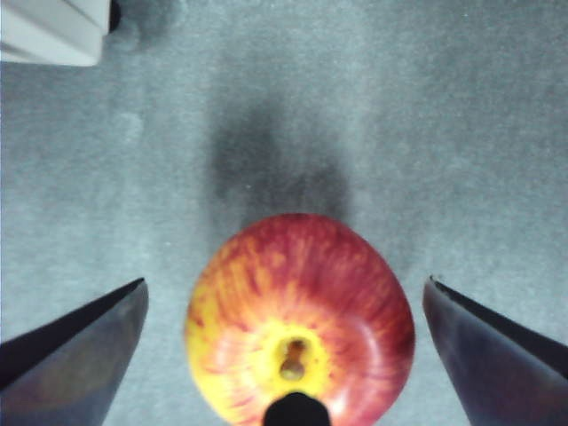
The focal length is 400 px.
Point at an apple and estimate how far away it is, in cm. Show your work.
Pixel: (301, 319)
Edges: (185, 319), (412, 319)
Apparent size = 412 - 185 = 227 px
Actual size: about 6.9 cm
Distance = focal length * actual size / apparent size = 400 * 6.9 / 227 = 12.2 cm
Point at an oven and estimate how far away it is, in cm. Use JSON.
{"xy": [53, 31], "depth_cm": 12.1}
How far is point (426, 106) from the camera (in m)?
0.173
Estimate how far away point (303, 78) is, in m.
0.175
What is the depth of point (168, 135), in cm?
17.9
